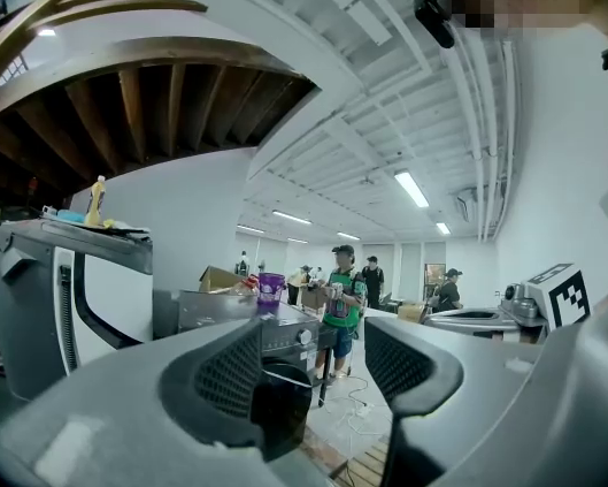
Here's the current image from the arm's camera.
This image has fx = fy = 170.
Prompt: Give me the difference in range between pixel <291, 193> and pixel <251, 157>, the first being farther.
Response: 5.3 feet

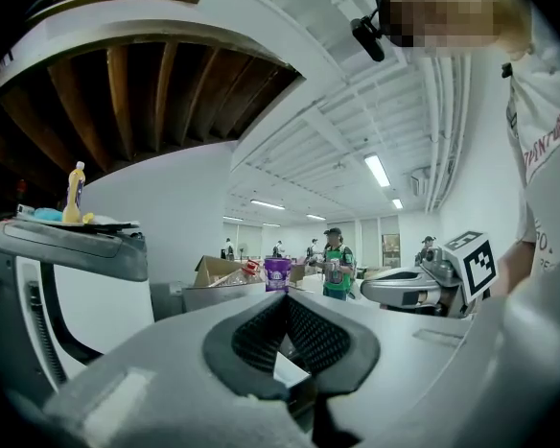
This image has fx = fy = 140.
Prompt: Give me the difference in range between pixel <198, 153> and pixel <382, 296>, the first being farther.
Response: 4.4 feet

